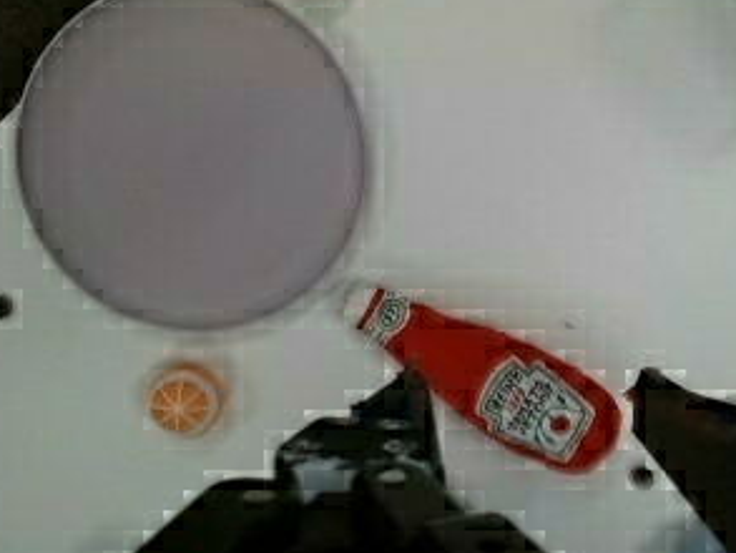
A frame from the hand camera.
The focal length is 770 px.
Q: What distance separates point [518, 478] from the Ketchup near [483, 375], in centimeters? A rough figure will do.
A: 10
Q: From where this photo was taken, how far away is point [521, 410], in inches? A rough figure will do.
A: 20
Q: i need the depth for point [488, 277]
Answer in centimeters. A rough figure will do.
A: 56
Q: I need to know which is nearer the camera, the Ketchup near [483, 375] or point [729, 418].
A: point [729, 418]
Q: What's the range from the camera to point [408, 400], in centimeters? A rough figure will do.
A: 14
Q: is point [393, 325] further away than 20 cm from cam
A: yes
